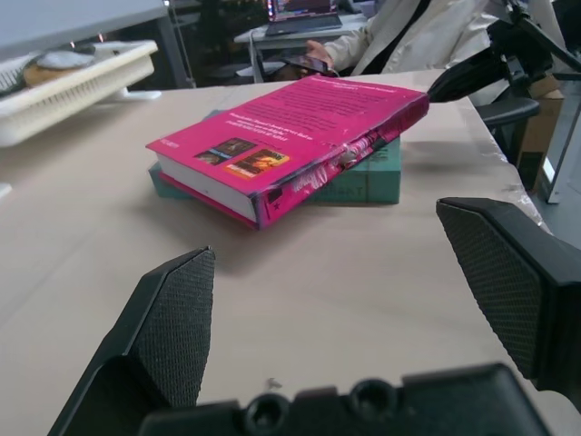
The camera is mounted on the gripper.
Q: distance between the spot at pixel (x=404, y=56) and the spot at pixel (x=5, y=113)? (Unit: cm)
Roughly 83.2 cm.
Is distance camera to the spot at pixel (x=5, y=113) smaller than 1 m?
yes
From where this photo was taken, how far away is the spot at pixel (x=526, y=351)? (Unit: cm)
Around 6.8 cm.
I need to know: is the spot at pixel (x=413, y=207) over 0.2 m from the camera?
yes
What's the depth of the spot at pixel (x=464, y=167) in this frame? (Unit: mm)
Its depth is about 361 mm.
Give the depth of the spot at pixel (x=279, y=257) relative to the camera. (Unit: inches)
Looks like 10.1 in.
